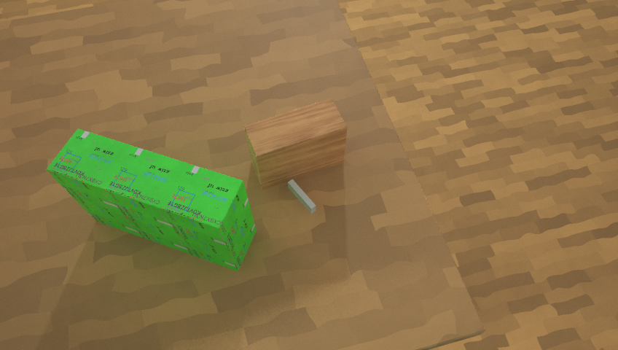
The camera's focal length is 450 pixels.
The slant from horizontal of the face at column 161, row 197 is 0 degrees.
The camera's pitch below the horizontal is 59 degrees.
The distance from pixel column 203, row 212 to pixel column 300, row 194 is 0.205 m.
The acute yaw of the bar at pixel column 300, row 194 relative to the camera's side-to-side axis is 52 degrees.
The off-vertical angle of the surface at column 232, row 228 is 0 degrees.
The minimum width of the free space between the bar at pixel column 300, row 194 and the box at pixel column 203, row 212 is 0.085 m.
